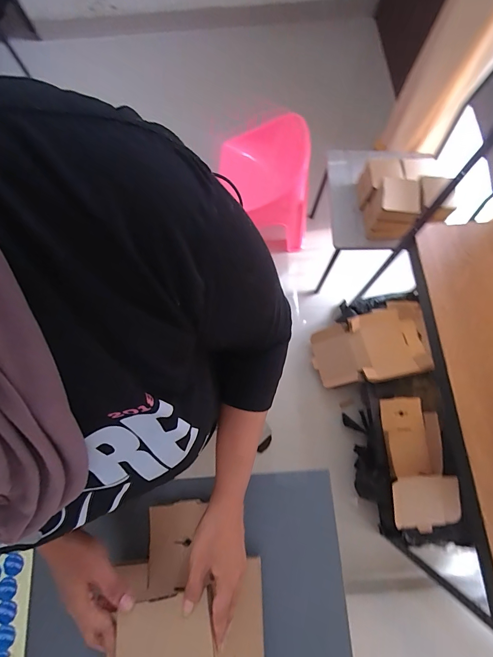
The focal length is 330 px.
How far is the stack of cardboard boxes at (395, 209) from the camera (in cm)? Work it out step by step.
Edges: (391, 177), (391, 240)
Real size ≈ 19.6 cm
Size in pixels = 240 - 177 = 63 px
Distance from the camera = focal length × real size / size in pixels = 330 × 19.6 / 63 = 102.7 cm
